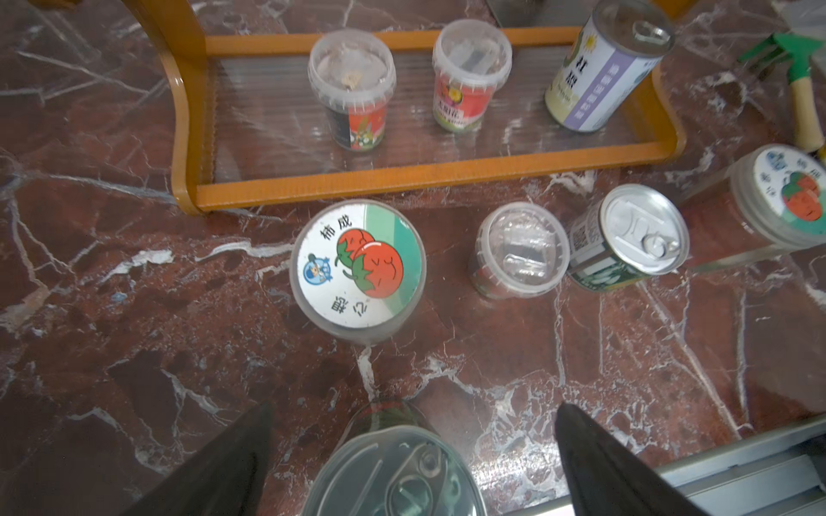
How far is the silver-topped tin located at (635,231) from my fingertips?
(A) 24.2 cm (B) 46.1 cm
A
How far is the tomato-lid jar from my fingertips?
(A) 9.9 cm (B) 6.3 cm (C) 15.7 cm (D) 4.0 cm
A
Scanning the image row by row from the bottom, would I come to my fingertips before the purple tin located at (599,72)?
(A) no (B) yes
B
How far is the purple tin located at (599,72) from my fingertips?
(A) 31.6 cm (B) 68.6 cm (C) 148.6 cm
A
